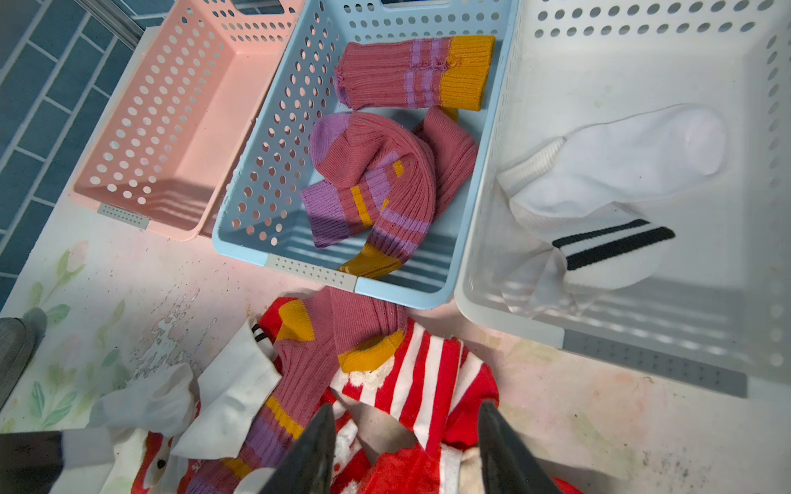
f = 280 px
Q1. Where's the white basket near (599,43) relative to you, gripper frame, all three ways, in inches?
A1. 7.8 right, 5.6 up, 10.8 forward

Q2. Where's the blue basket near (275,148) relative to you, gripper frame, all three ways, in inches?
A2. 5.0 left, 2.1 up, 9.1 forward

